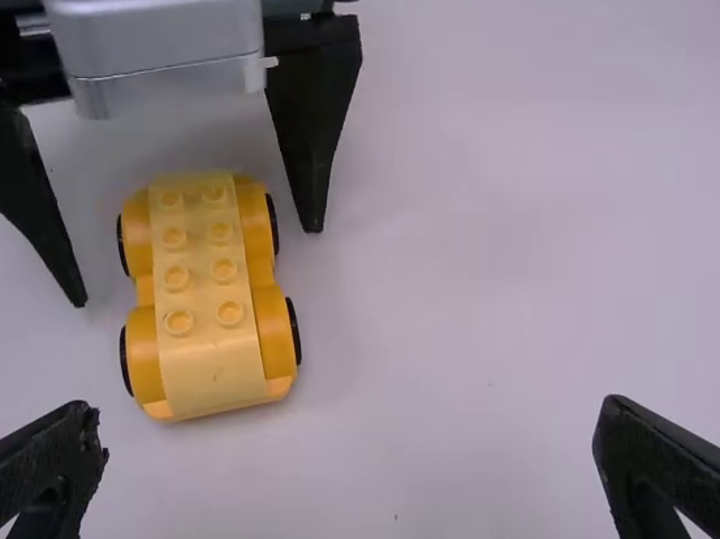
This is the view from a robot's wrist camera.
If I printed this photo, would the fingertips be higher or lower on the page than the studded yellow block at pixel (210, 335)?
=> Lower.
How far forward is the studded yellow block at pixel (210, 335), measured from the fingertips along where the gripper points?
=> Roughly 64mm.
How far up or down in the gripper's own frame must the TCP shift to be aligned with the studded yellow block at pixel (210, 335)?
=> Down 26mm.
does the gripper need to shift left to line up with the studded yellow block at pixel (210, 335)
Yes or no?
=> Yes.
